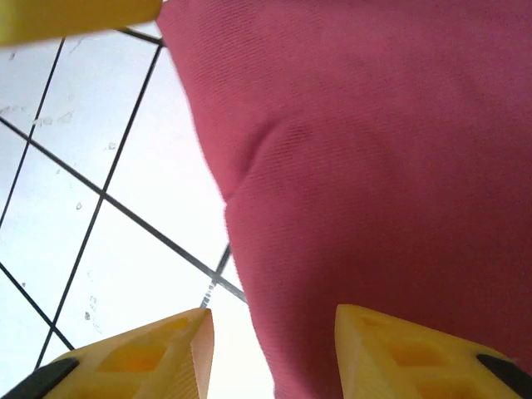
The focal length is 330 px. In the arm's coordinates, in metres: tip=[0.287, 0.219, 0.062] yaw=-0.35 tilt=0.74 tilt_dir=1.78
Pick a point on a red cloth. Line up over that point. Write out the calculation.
Red cloth: pixel (364, 126)
Going straight down, the gripper lands at: (306, 307)
Offset right in the picture ≈ 0.023 m
Offset up in the picture ≈ 0.066 m
Picture right, in the arm's axes = (cos(yaw), sin(yaw)) = (cos(-0.35), sin(-0.35)) = (0.939, -0.343)
Picture up, in the arm's axes = (-sin(yaw), cos(yaw)) = (0.343, 0.939)
Move = offset right × picture right + offset up × picture up = 0.023 × (0.939, -0.343) + 0.066 × (0.343, 0.939) = (0.044, 0.054) m
Target = tip + move = (0.287, 0.219) + (0.044, 0.054) = (0.331, 0.273) m
Distance to move = √(0.044² + 0.054²) = 0.070 m
Lined up to begin with (within 0.02 m)? 0.070 ≥ 0.02, so no
